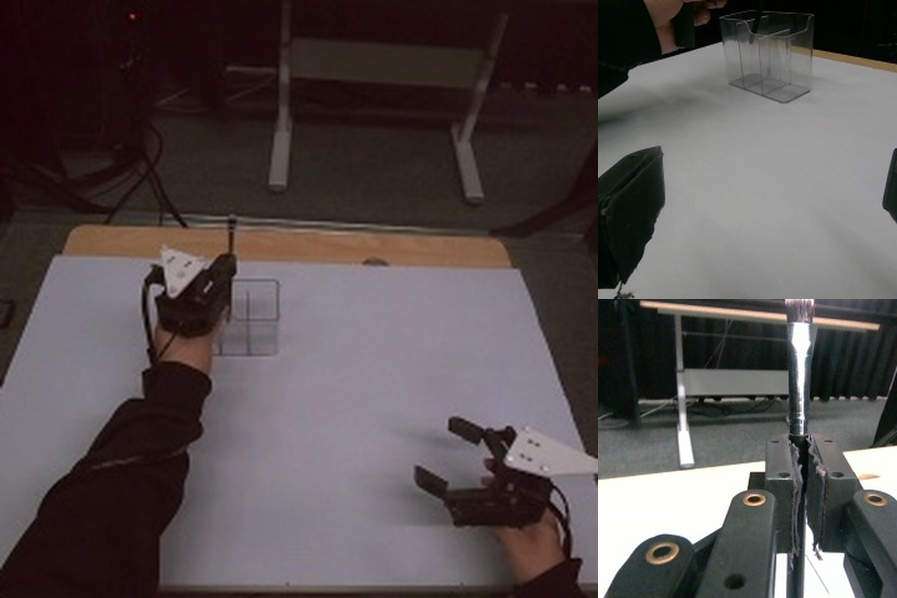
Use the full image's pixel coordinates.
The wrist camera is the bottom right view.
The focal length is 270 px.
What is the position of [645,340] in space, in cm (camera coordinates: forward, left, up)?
(171.0, 61.3, 65.8)

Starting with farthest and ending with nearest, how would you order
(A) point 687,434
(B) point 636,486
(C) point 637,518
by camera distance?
1. (A) point 687,434
2. (B) point 636,486
3. (C) point 637,518

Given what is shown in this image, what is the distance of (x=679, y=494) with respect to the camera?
333 mm

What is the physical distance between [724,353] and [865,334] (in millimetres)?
1189

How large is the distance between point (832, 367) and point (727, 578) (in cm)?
238.3

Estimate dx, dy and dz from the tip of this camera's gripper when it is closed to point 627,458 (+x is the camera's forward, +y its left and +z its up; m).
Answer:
(1.336, 0.631, -0.047)

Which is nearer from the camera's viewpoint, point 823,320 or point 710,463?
point 823,320

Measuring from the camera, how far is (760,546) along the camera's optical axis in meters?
0.056

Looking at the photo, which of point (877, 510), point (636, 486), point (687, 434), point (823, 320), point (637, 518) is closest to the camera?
point (877, 510)

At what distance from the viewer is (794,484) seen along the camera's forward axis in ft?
0.254

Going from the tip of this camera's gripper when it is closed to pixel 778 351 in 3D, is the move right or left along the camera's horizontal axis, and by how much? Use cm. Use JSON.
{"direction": "right", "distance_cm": 19.5}

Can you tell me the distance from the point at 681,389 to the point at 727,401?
667 millimetres

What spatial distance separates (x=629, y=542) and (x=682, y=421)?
138.2cm

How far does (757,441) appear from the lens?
1.674 meters

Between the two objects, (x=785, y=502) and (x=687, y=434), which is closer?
(x=785, y=502)

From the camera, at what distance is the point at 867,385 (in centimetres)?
240.2

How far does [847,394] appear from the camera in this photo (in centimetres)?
239.9

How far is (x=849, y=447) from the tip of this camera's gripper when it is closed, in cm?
171.8

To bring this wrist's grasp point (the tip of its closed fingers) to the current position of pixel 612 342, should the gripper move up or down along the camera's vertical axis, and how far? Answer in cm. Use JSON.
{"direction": "up", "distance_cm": 52.6}

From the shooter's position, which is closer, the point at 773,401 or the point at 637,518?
the point at 637,518

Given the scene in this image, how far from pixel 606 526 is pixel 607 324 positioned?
1369mm

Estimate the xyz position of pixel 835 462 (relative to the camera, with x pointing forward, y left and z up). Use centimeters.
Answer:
(8.3, -2.8, -0.5)

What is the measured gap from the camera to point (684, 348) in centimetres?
173.2

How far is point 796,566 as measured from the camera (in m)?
0.093

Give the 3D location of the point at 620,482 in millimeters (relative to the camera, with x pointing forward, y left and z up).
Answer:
(349, 155, -42)

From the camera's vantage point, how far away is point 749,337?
67.99 inches

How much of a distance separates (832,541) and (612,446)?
163.7 centimetres
